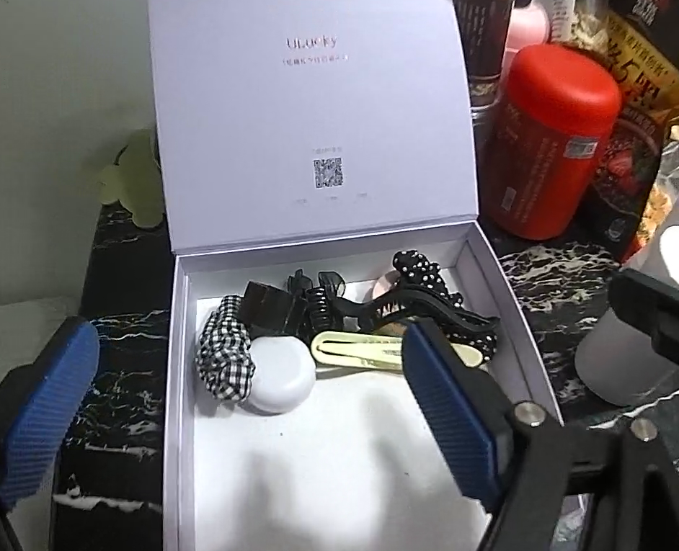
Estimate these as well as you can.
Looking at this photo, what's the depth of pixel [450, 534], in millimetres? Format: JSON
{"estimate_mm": 242}
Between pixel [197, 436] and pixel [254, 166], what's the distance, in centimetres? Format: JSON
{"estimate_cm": 18.5}
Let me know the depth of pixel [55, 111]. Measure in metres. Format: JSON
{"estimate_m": 0.411}
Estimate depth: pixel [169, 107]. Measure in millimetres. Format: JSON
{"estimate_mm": 262}
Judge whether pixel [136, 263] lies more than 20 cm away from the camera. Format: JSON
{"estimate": true}
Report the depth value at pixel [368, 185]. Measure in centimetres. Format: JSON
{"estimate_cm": 29.9}
